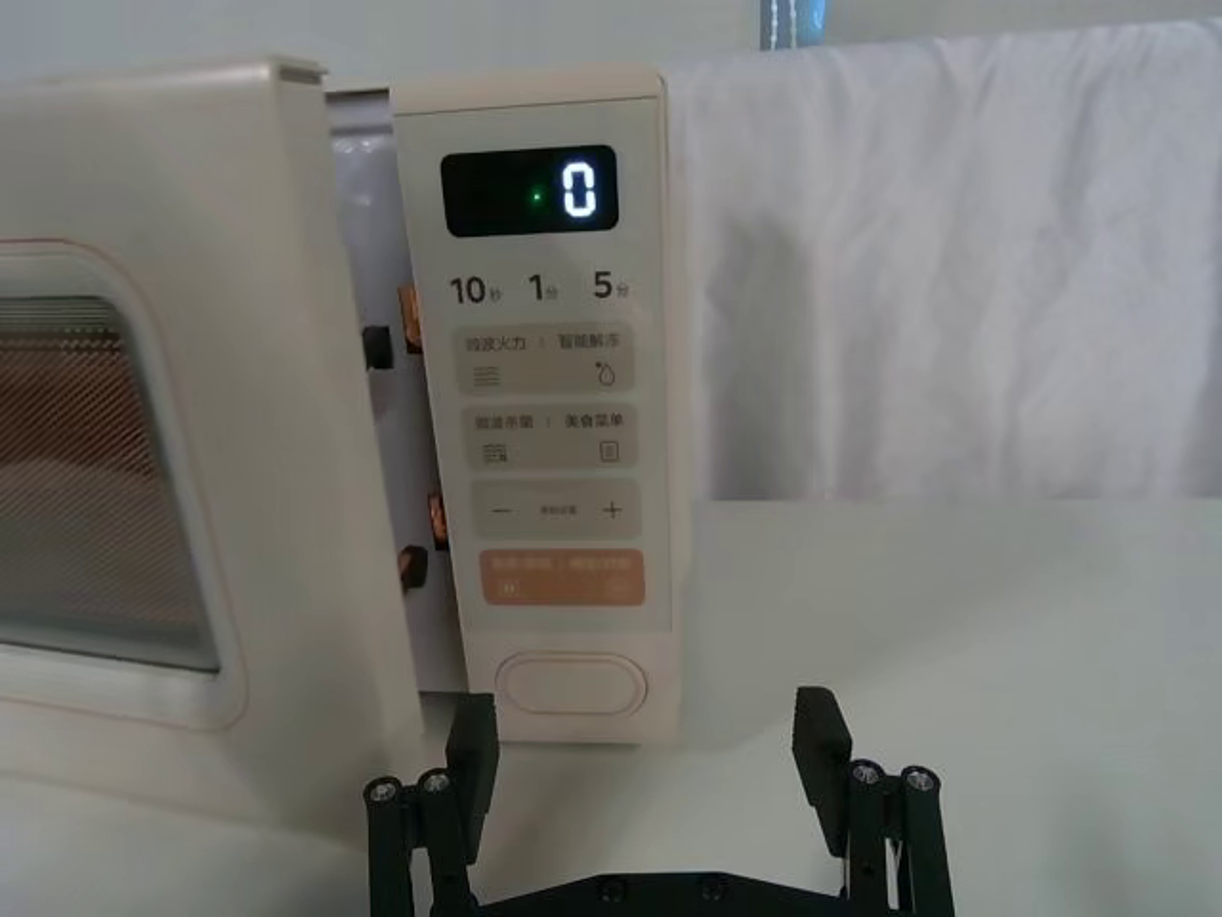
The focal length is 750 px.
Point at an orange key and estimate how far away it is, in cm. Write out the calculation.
Pixel: (564, 575)
Edge pixels: (482, 577), (644, 577)
Size in the image = 644 − 482 = 162 px
Physical size ≈ 5.9 cm
Depth = focal length × physical size / size in the image = 750 × 5.9 / 162 = 27.3 cm
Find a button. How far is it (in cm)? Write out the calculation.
Pixel: (569, 684)
Edge pixels: (495, 683), (646, 683)
Size in the image = 646 − 495 = 151 px
Physical size ≈ 5.8 cm
Depth = focal length × physical size / size in the image = 750 × 5.8 / 151 = 28.8 cm
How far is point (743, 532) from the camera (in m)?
0.492
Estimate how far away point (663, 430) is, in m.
0.247
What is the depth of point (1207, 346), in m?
0.543
